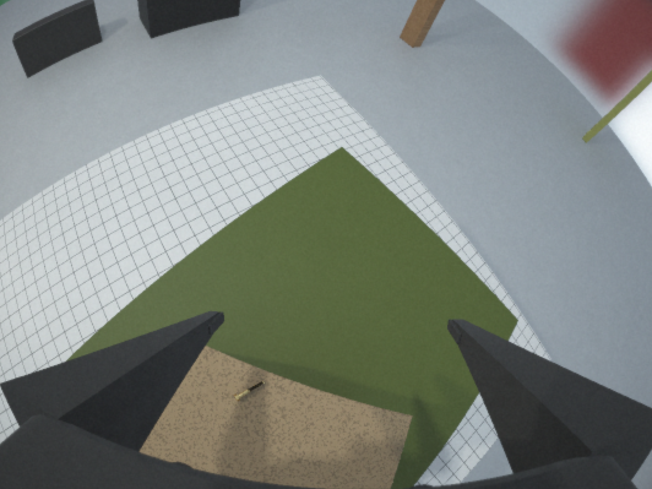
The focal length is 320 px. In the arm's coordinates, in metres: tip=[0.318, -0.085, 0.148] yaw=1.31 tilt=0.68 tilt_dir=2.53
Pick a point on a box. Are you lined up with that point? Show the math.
Box: pixel (276, 430)
Spot straight below the gripper: (290, 355)
Gap right in the image: about -0.016 m
Gap up in the image: about -0.063 m
Image right, in the arm's axes = (cos(yaw), sin(yaw)) = (cos(1.31), sin(1.31)) = (0.258, 0.966)
Image up, in the arm's axes = (-sin(yaw), cos(yaw)) = (-0.966, 0.258)
Move = gap right * image right + gap up * image up = -0.016 * (0.258, 0.966) + (-0.063) * (-0.966, 0.258) = (0.057, -0.032) m
New position = tip + move = (0.318, -0.085) + (0.057, -0.032) = (0.375, -0.117) m
Length of the move = sqrt(0.057^2 + (-0.032)^2) = 0.065 m
Lined up (within 0.02 m)? 0.065 >= 0.02, so no
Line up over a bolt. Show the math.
Bolt: pixel (246, 391)
Spot straight below the gripper: (290, 355)
Gap right in the image: about -0.038 m
Gap up in the image: about -0.037 m
Image right, in the arm's axes = (cos(yaw), sin(yaw)) = (cos(1.31), sin(1.31)) = (0.258, 0.966)
Image up, in the arm's axes = (-sin(yaw), cos(yaw)) = (-0.966, 0.258)
Move = gap right * image right + gap up * image up = -0.038 * (0.258, 0.966) + (-0.037) * (-0.966, 0.258) = (0.026, -0.046) m
New position = tip + move = (0.318, -0.085) + (0.026, -0.046) = (0.344, -0.131) m
Length of the move = sqrt(0.026^2 + (-0.046)^2) = 0.053 m
Lined up before moving (within 0.02 m)? 0.053 >= 0.02, so no
